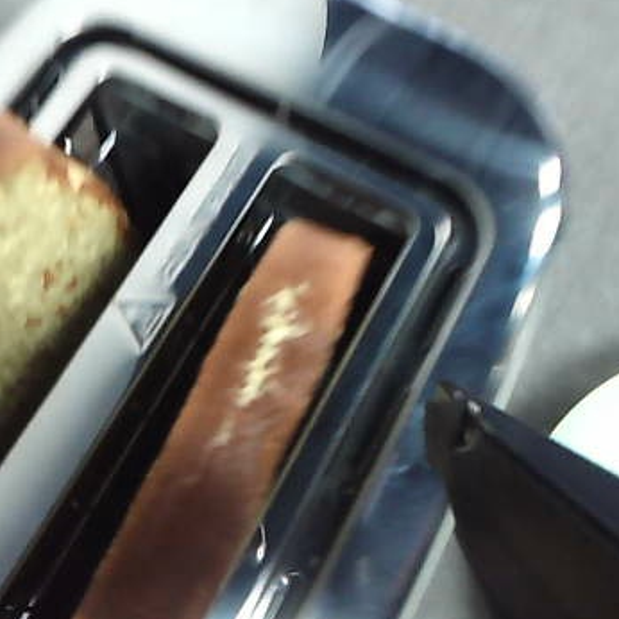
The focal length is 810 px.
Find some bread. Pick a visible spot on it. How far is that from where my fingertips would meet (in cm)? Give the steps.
Where the fingertips would meet: pixel (211, 410), depth ≈ 13.3 cm
Bread: pixel (188, 526), depth ≈ 13.1 cm
Ahead = object depth − fingertip depth = 13.1 − 13.3 = -0.2 cm
Right of the fingertips ≈ -0.4 cm
Down from the fingertips ≈ 1.8 cm
Distance = √(ahead² + right² + down²) = √((-0.2)² + (-0.4)² + 1.8²) = 1.9 cm
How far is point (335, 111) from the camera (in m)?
0.201
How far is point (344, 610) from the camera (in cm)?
16.3
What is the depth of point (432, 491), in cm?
17.0
